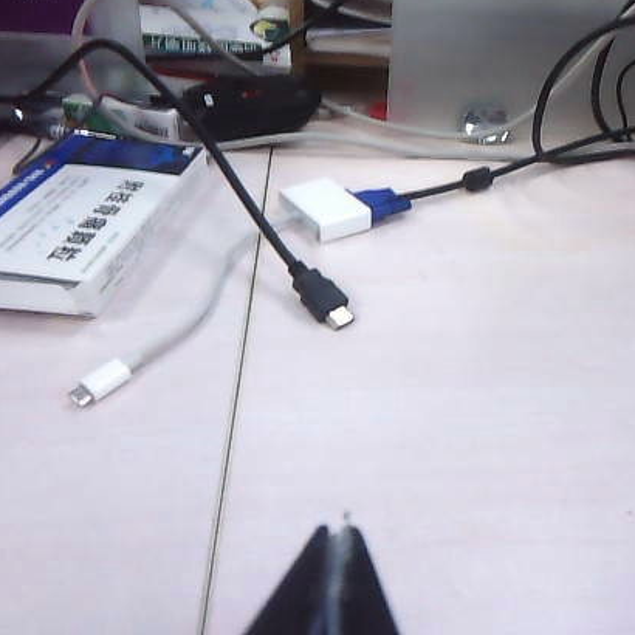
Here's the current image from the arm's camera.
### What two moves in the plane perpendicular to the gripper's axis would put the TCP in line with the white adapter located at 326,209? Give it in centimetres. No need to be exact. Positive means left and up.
5, -11

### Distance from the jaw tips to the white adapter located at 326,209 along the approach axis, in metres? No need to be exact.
0.36

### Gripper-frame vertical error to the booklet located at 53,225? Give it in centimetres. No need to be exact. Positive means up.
-9

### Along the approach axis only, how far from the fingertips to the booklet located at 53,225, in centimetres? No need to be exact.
29

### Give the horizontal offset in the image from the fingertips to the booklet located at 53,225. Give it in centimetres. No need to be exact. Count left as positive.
19

